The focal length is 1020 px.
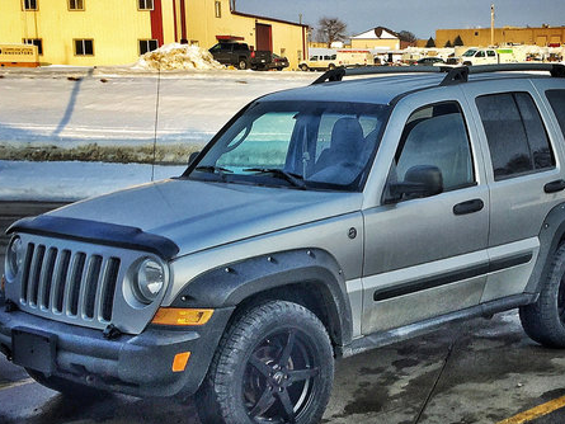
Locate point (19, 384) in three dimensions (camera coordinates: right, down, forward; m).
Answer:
(-1.64, 1.07, 6.41)

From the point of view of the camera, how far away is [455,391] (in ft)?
20.2

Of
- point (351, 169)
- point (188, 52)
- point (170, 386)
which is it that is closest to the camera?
point (170, 386)

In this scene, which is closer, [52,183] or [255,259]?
[255,259]

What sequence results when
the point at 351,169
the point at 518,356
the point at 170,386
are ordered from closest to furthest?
the point at 170,386
the point at 351,169
the point at 518,356

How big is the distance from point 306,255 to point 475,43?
3098 millimetres

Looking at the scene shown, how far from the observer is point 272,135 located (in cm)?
651

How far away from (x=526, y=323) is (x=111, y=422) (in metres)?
2.87

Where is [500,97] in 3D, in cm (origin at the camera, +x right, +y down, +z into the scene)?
(141, -74, 661)

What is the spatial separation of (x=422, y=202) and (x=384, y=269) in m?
0.47

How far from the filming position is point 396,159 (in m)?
5.86

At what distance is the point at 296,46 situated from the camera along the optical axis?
8.06 metres

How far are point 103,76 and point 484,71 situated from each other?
3.58 metres

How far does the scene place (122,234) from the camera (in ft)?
16.6

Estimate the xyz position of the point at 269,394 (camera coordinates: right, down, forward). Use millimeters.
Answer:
(-64, 920, 5156)

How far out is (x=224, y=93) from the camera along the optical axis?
40.2 ft

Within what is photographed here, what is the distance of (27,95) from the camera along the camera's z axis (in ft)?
47.1

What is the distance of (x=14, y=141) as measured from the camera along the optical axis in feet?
53.1

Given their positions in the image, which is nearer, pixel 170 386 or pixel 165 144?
pixel 170 386

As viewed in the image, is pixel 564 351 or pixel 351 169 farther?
pixel 564 351

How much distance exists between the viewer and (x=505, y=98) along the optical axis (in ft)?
21.8

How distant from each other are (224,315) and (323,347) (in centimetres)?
65

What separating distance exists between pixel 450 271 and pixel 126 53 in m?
3.38
